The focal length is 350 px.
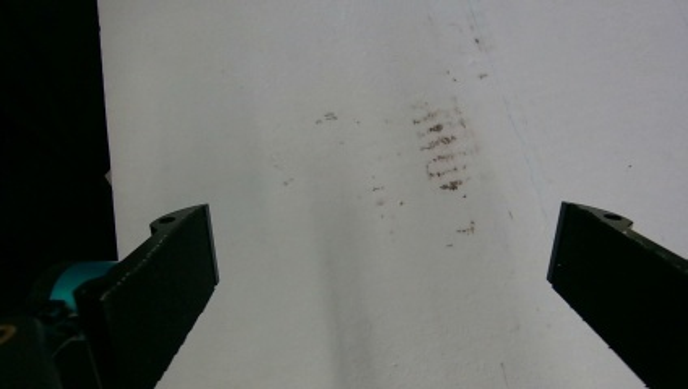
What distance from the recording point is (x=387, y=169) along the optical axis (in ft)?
0.856

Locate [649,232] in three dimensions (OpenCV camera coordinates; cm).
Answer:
(22.6, 2.8, 25.8)

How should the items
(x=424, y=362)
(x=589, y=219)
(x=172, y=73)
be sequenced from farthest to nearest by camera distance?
(x=172, y=73)
(x=424, y=362)
(x=589, y=219)

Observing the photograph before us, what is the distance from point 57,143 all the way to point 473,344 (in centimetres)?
41.8

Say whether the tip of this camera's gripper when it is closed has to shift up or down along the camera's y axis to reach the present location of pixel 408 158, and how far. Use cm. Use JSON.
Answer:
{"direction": "up", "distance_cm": 3.3}

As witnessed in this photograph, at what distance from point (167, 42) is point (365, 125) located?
16.9 centimetres

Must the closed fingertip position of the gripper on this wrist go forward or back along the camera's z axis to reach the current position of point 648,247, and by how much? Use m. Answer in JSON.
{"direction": "back", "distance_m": 0.043}

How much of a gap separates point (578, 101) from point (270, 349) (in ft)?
0.976

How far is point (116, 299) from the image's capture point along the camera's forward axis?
6.0cm

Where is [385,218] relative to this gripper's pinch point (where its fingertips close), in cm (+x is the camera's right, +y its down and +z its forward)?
(2.1, 1.1, 14.1)

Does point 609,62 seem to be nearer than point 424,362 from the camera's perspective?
No

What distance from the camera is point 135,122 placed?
26.2cm

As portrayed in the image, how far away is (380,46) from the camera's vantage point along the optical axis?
281 mm

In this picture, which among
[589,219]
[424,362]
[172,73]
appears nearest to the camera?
[589,219]

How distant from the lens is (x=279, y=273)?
0.797 ft

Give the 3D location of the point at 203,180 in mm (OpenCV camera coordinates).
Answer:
(-101, -10, 255)

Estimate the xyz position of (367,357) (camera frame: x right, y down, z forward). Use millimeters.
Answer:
(16, 109, 233)

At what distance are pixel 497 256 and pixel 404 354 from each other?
0.094 metres

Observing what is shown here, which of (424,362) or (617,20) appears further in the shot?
(617,20)

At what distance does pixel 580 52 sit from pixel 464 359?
0.848 feet

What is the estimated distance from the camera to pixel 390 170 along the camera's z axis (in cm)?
26.1

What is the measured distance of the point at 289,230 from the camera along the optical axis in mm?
249

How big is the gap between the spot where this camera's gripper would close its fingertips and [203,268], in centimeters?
5.1

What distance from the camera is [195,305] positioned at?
8.8 centimetres

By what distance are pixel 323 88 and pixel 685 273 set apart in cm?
24.3

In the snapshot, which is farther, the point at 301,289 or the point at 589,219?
the point at 301,289

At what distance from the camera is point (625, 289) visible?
74 millimetres
